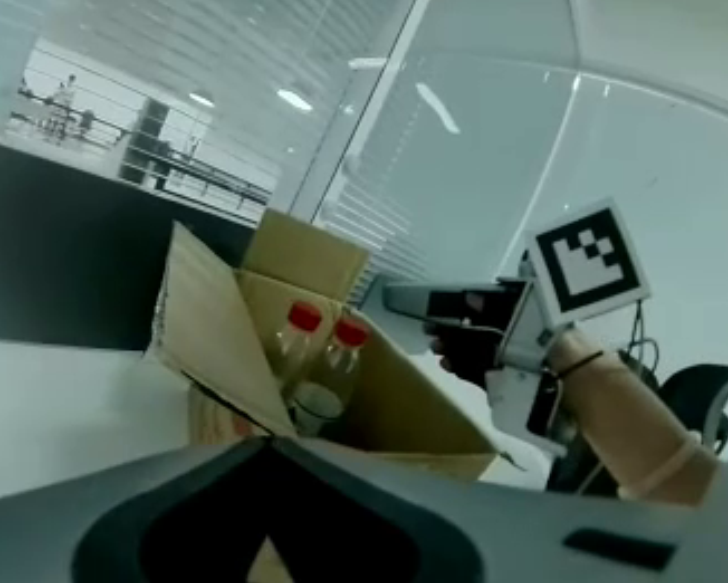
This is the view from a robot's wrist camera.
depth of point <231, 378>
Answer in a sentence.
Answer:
From the viewpoint of this photo, point <231, 378> is 6.1 inches away.
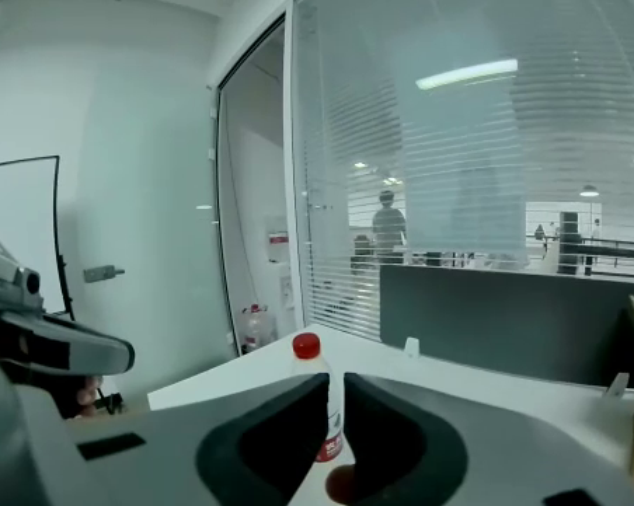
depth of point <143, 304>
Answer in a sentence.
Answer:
From the viewpoint of this photo, point <143, 304> is 42.7 inches away.
